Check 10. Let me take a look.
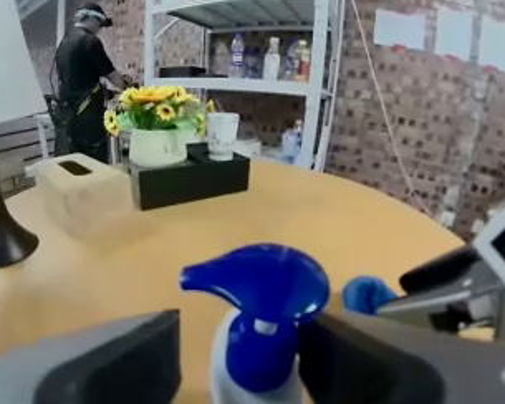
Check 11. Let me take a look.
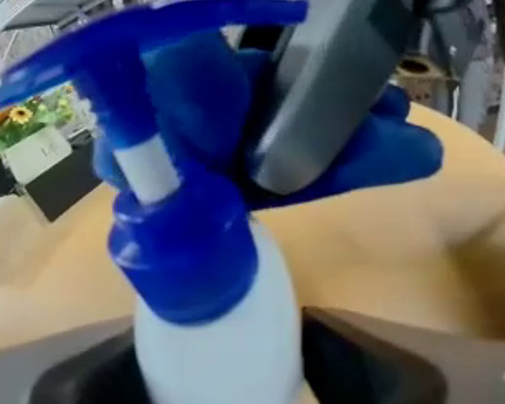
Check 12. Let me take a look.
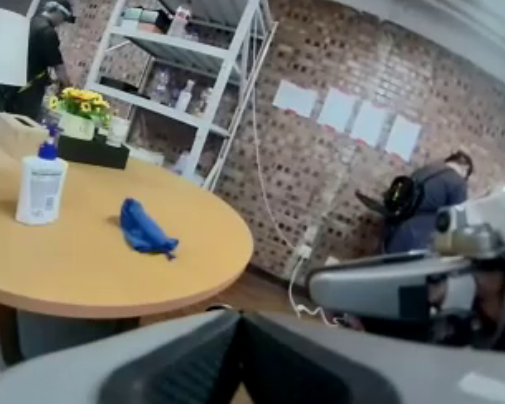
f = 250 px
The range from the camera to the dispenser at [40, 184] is 0.3m.
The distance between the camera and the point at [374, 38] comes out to 1.6m.
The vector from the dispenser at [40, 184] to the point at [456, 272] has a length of 0.5m.
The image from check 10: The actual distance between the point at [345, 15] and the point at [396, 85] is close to 0.5m.
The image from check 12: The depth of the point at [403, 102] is 1.7m.
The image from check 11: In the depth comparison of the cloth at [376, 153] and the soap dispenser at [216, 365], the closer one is the soap dispenser.
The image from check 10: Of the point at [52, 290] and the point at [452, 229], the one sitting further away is the point at [452, 229].
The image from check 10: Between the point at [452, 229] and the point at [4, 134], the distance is 4.5m.
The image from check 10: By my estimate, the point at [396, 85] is 1.3m from the camera.
